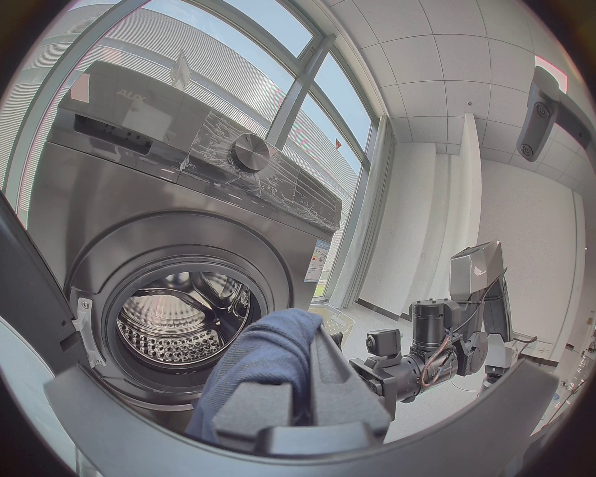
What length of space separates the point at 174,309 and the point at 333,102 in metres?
1.897

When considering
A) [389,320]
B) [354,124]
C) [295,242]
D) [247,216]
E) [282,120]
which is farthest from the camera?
[389,320]

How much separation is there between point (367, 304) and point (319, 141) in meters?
2.229

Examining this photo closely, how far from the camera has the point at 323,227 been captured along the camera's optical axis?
0.385m

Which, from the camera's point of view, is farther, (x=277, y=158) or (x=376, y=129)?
(x=376, y=129)

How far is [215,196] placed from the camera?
0.207m

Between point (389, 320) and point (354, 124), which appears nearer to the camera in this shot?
point (354, 124)

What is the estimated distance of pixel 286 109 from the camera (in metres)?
0.956

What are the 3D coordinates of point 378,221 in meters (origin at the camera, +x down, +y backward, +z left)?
(-0.236, -2.123, -1.141)

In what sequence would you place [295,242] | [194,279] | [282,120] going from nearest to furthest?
[295,242] < [194,279] < [282,120]

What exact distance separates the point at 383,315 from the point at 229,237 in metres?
2.500

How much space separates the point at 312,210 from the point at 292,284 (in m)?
0.172

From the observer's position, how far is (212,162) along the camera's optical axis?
0.184 meters

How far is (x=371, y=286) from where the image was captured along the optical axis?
2.203m

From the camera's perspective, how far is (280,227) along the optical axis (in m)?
0.299

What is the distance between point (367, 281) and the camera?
2245 millimetres

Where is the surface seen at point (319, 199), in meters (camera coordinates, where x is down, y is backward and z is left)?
(-0.086, -0.357, -0.049)

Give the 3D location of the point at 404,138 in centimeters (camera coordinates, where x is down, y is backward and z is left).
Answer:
(-160.6, -205.1, -172.4)

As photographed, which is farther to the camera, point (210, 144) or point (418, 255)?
point (418, 255)

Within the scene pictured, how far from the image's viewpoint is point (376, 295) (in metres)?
2.138

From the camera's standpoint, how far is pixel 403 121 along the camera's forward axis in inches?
67.77

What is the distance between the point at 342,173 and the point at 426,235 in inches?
59.23

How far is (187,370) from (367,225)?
1983 mm
